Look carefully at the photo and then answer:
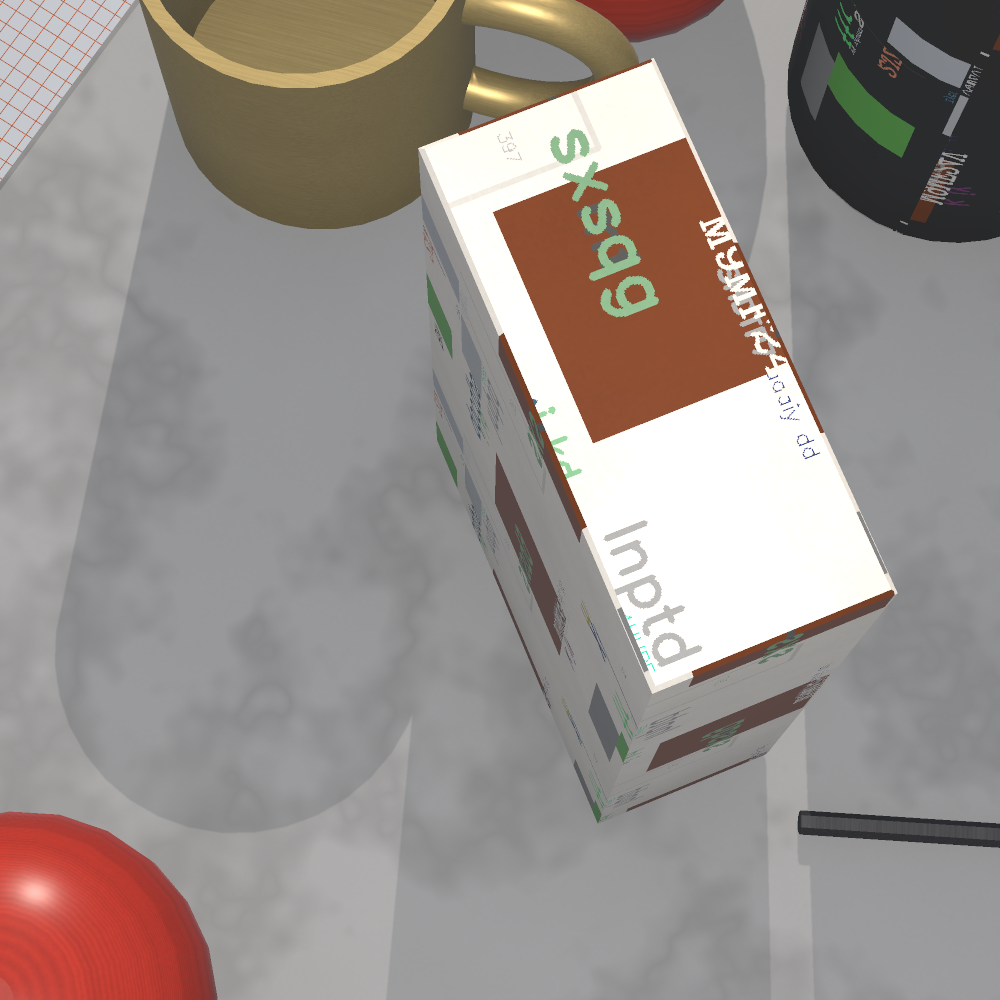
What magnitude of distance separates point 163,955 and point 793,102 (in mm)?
234

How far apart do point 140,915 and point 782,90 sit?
23.9cm

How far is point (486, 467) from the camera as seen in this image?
47.5 cm

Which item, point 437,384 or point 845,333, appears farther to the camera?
point 845,333

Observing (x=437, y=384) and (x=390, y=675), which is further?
(x=390, y=675)

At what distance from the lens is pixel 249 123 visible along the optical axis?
1.685 ft

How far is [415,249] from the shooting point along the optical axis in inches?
22.40

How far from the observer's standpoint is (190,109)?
1.736 feet

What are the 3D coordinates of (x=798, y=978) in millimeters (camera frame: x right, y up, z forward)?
(63, -100, 532)

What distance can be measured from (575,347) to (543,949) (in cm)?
19.4

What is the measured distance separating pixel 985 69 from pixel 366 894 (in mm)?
211

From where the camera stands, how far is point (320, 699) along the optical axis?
0.545m

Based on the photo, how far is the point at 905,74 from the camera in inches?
19.39

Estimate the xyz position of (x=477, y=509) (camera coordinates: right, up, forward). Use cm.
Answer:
(-0.5, -0.2, 52.7)

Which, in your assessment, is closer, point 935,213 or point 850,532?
point 850,532

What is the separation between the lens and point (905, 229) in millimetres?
561

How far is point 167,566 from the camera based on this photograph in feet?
1.810
